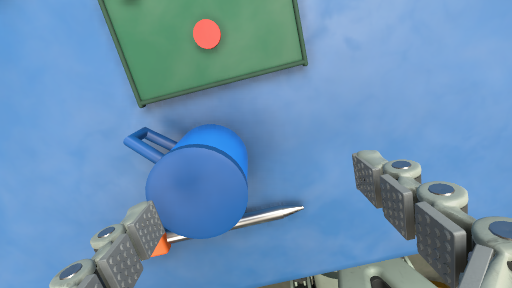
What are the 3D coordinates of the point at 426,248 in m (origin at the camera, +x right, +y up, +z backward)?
(0.059, -0.036, -0.087)

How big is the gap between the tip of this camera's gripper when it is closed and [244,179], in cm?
2.9

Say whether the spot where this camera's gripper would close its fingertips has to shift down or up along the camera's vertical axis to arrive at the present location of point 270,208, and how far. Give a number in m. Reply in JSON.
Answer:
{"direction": "down", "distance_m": 0.037}

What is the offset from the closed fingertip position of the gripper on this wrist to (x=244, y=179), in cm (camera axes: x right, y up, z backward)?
(-0.7, 0.4, -2.7)

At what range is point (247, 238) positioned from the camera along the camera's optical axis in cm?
27.7

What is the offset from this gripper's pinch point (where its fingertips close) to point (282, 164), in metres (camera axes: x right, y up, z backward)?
(0.027, 0.008, -0.105)

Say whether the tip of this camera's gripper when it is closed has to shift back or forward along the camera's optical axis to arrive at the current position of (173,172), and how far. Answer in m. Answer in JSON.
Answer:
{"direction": "forward", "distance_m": 0.024}

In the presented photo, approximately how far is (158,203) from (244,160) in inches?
2.88

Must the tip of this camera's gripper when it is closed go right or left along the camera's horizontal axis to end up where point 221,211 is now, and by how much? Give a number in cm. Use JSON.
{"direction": "left", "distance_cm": 2.4}

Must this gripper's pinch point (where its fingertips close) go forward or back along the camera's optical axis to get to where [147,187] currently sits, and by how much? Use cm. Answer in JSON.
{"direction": "forward", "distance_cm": 2.7}

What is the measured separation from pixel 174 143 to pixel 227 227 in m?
0.088

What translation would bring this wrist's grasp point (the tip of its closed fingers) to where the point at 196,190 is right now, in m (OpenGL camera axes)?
(-0.041, -0.003, -0.028)

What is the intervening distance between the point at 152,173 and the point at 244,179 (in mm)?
63

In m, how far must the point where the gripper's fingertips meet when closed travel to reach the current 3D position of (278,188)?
0.117

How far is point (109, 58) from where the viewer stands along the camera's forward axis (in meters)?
0.220

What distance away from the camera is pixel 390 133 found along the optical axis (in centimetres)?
24.5

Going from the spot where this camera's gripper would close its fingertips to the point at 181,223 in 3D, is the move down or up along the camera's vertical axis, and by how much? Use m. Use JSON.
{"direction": "down", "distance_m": 0.029}

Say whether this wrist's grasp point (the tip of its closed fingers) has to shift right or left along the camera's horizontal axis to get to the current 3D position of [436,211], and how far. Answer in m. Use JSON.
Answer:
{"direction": "right", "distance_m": 0.060}

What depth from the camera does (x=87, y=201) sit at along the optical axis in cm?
26.0

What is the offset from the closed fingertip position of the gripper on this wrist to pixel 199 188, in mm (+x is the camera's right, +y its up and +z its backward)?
(-38, -2, -28)
